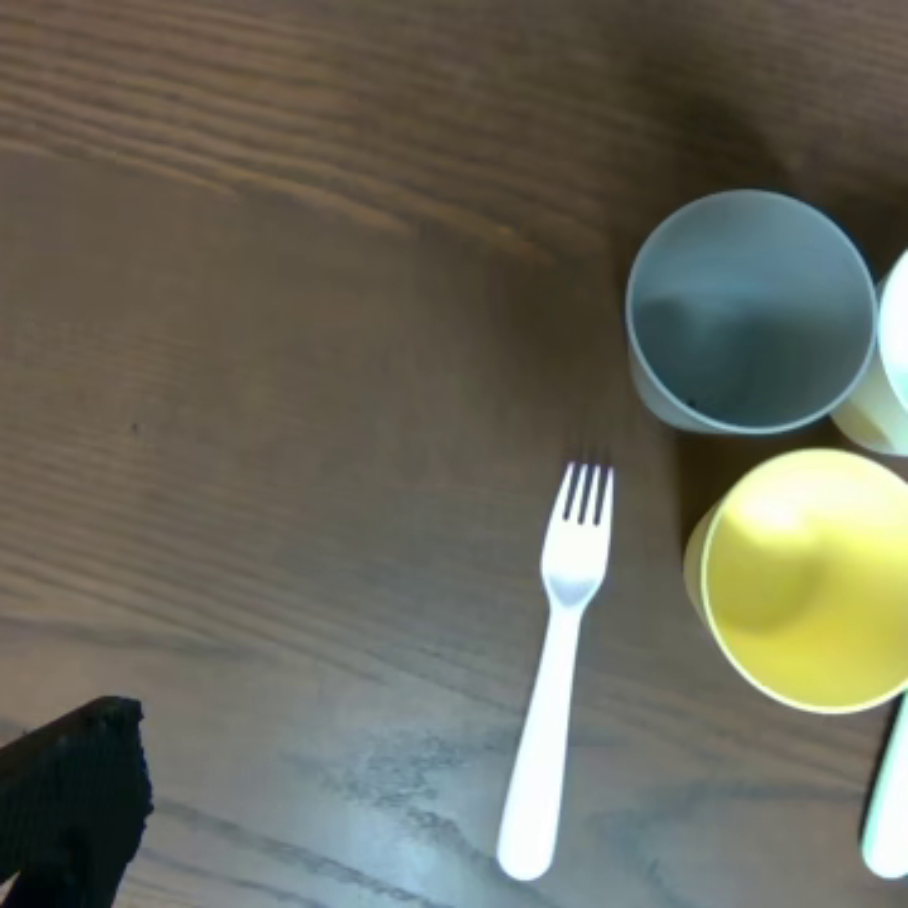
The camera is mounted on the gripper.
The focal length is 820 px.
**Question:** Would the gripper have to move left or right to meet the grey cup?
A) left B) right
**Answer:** B) right

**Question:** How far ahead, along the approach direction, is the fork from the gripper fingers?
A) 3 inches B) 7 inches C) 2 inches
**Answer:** B) 7 inches

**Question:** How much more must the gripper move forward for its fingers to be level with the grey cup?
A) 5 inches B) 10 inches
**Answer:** B) 10 inches

